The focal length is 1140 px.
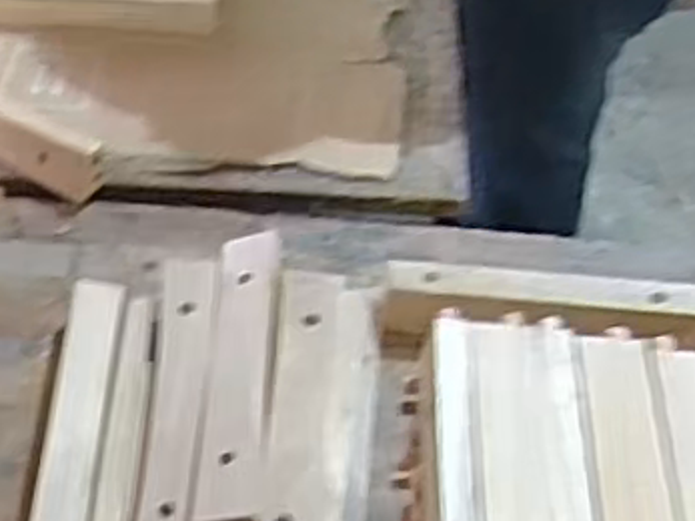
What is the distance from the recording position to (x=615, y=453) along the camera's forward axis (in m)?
0.556

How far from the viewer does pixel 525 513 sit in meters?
0.530

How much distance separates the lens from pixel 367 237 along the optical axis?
892 mm

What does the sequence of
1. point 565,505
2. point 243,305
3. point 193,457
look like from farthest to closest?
1. point 243,305
2. point 193,457
3. point 565,505

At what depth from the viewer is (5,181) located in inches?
35.67

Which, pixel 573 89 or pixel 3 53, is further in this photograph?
pixel 573 89

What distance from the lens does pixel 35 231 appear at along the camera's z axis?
88.6 centimetres

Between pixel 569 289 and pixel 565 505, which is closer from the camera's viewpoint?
pixel 565 505

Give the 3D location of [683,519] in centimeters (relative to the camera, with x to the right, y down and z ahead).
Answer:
(14.7, 11.7, 53.9)

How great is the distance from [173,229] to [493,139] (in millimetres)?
468

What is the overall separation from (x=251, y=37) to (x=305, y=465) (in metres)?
0.468

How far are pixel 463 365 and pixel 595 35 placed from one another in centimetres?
69.2

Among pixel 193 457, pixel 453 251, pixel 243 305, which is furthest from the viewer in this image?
pixel 453 251

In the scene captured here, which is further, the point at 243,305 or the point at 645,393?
the point at 243,305

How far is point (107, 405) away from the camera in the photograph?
2.411 feet

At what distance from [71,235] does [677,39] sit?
5.040 ft

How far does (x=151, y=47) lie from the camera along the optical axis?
1.009 metres

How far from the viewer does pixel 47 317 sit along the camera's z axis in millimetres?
832

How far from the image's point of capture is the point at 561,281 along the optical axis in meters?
0.820

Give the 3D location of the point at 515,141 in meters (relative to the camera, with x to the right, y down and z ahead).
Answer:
(0.170, -0.122, 1.254)

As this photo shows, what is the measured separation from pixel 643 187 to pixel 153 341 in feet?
4.820

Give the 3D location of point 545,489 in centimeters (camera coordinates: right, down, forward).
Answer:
(8.9, 10.6, 54.1)

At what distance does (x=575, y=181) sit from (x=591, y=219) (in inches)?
25.23
